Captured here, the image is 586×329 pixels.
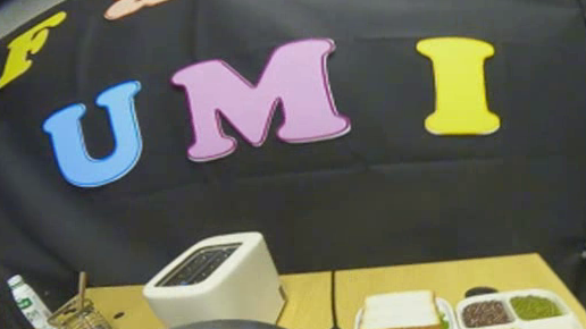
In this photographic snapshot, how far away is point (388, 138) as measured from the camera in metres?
0.725

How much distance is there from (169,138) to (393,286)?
66.9 centimetres

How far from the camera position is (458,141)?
2.270 ft

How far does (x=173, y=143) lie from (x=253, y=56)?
0.304 m

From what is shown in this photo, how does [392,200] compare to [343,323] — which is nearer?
[343,323]

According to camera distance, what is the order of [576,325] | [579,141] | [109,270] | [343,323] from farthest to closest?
[109,270] > [579,141] > [343,323] > [576,325]

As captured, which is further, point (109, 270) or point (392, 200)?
point (109, 270)

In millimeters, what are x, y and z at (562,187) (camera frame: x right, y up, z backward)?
(636, -7, -650)

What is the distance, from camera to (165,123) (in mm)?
835

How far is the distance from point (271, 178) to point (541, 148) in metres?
0.627

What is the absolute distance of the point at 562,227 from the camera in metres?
0.663

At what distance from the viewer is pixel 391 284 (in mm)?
534

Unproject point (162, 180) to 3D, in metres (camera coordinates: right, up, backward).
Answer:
(-0.345, -0.017, -0.858)

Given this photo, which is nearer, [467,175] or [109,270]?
[467,175]

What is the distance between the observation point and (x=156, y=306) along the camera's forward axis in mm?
388

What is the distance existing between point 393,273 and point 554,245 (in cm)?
49.8

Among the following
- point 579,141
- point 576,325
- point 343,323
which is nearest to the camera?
point 576,325

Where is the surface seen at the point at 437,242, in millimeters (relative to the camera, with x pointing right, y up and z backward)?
(338, -199, -736)

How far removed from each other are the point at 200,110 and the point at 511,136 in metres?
0.712

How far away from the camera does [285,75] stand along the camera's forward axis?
2.474 feet

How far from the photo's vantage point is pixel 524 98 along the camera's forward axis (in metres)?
0.644

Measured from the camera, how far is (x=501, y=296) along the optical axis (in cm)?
38.7

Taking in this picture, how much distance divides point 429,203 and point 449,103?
26.7 cm
